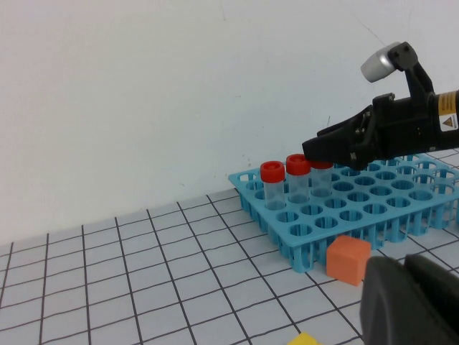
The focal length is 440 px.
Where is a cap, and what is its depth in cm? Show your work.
Location: (271, 170)
Edges: (260, 172), (284, 172)
Span in pixels = 284 - 260 = 24 px
Actual span ~ 2.8 cm
Depth = focal length * actual span / span in pixels = 440 * 2.8 / 24 = 51.3 cm
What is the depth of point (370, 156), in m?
0.44
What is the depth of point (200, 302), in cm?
46.9
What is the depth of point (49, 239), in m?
0.62
